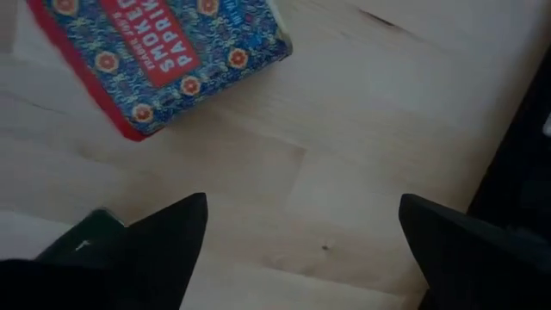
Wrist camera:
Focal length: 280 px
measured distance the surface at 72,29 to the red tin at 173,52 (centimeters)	3.6
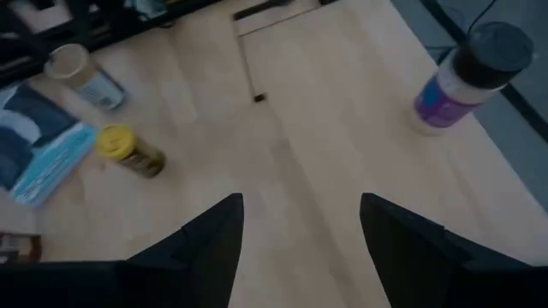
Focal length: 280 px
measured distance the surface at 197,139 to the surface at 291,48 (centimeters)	22.5
